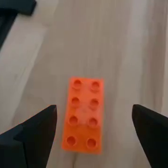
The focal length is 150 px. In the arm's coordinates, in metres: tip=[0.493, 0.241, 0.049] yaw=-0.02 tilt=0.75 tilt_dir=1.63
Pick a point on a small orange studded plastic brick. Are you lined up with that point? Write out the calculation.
Small orange studded plastic brick: pixel (84, 115)
Spot straight below the gripper: (93, 115)
Gap right in the image ≈ -0.008 m
Gap up in the image ≈ 0.001 m
Image right, in the arm's axes = (cos(yaw), sin(yaw)) = (cos(-0.02), sin(-0.02)) = (1.000, -0.020)
Image up, in the arm's axes = (-sin(yaw), cos(yaw)) = (0.020, 1.000)
Move = gap right * image right + gap up * image up = -0.008 * (1.000, -0.020) + 0.001 * (0.020, 1.000) = (-0.008, 0.001) m
New position = tip + move = (0.493, 0.241) + (-0.008, 0.001) = (0.485, 0.242) m
Distance to move = sqrt((-0.008)^2 + 0.001^2) = 0.008 m
Lined up (within 0.02 m)? 0.008 < 0.02, so yes
